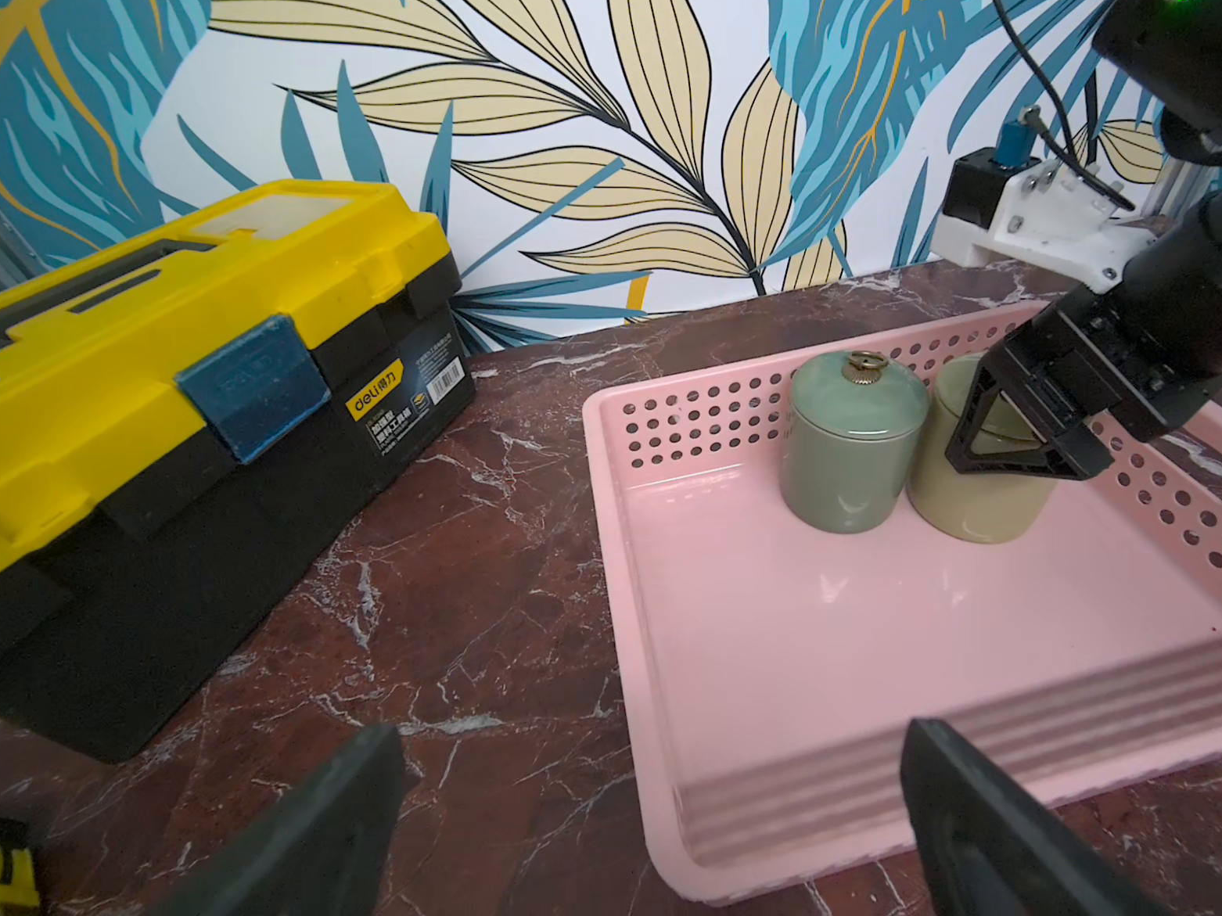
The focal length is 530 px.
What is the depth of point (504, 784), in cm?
26.5
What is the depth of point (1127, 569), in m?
0.31
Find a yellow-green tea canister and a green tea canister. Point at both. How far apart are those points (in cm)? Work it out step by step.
Yellow-green tea canister: pixel (974, 504), depth ≈ 31.6 cm
Green tea canister: pixel (847, 450), depth ≈ 30.0 cm
Difference across the image ≈ 8.8 cm
Depth difference = 31.6 − 30.0 = 1.6 cm
Total distance = √(difference across the image² + depth difference²) = √(8.8² + 1.6²) = 8.9 cm
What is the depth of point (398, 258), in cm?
37.4
